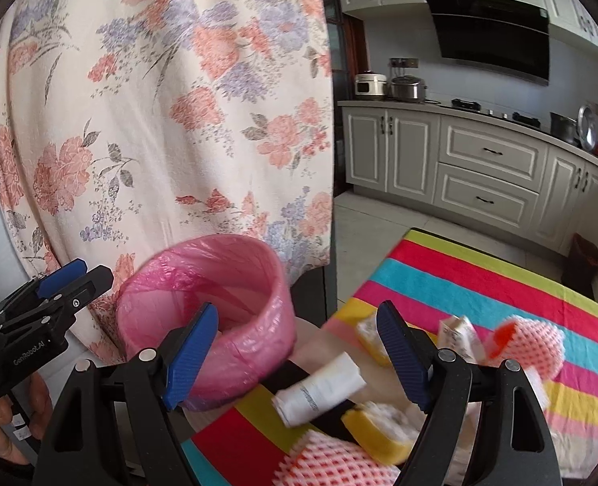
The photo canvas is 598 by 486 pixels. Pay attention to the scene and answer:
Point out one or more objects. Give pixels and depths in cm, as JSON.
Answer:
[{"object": "bin", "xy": [205, 294], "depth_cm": 43.3}, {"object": "white rolled wrapper", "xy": [320, 389], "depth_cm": 21.3}, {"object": "striped cloth", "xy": [476, 274], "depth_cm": 33.5}]

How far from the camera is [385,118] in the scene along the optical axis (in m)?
1.493

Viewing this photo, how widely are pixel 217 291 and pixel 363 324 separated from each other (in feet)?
0.938

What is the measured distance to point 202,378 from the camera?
208 mm

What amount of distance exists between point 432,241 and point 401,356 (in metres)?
0.404

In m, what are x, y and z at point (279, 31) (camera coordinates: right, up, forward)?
(-0.037, 0.425, 0.362)

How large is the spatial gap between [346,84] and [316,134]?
6.087ft

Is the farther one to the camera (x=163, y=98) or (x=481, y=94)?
(x=481, y=94)

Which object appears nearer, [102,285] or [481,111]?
[102,285]

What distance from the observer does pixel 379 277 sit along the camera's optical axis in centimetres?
37.0

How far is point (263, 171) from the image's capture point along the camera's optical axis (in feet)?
1.546

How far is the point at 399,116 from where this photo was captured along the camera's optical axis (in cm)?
141.9

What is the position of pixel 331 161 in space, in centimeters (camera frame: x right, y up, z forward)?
(8.2, 20.6, 60.1)

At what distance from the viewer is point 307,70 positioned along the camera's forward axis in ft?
1.444

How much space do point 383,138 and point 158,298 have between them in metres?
1.708

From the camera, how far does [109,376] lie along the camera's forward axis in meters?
0.062

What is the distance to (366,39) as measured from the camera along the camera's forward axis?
1640 millimetres

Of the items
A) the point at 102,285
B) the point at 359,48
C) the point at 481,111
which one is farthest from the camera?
the point at 359,48
